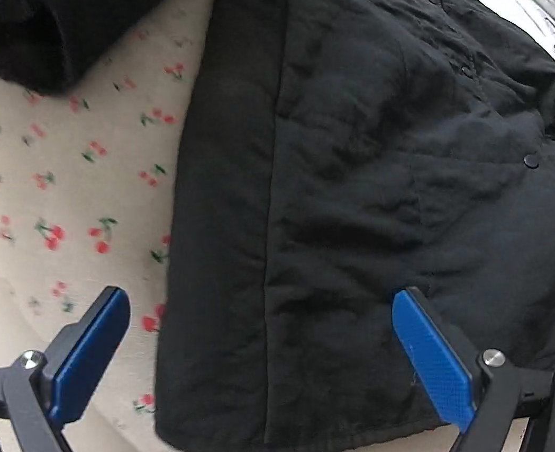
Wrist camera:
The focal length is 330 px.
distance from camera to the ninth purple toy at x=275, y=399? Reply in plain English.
I can't tell, because I don't see any ninth purple toy.
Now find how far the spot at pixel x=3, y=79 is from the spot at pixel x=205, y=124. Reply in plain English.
My estimate is 14.4cm.
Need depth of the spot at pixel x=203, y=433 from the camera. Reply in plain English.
Approximately 10.6cm.
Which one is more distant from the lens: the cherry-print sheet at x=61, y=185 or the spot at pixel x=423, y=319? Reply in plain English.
the cherry-print sheet at x=61, y=185
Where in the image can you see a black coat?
x=379, y=164
